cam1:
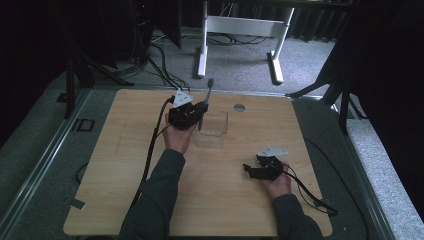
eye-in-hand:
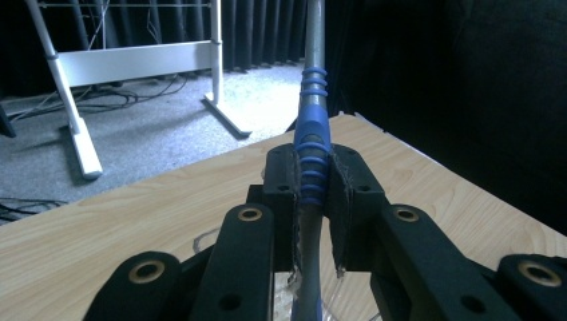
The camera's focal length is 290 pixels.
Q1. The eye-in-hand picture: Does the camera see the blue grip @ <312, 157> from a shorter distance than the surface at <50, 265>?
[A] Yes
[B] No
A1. [A]

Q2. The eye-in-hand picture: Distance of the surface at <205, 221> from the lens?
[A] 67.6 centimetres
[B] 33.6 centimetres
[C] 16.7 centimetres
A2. [B]

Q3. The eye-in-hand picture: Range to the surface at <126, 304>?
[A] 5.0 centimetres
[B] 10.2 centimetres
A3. [A]

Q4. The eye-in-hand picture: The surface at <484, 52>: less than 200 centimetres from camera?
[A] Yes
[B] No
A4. [A]

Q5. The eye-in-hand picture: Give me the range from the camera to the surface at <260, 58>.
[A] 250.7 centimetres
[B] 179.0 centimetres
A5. [A]

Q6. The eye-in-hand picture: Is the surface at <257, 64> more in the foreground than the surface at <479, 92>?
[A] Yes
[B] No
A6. [B]

